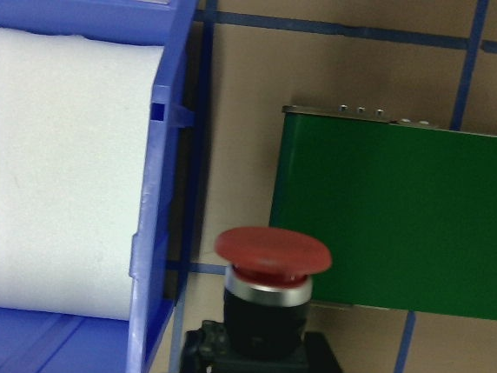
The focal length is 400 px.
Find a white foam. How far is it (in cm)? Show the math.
Position in the image: (67, 99)
Edges: (44, 309), (73, 37)
Size in pixels = sqrt((73 - 44)^2 + (309 - 37)^2) = 274 px
Physical size ≈ 25.6 cm
Depth = focal length * physical size / size in pixels = 400 * 25.6 / 274 = 37.4 cm
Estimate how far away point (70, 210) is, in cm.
37.8
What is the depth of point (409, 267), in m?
0.336
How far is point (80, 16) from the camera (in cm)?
32.6
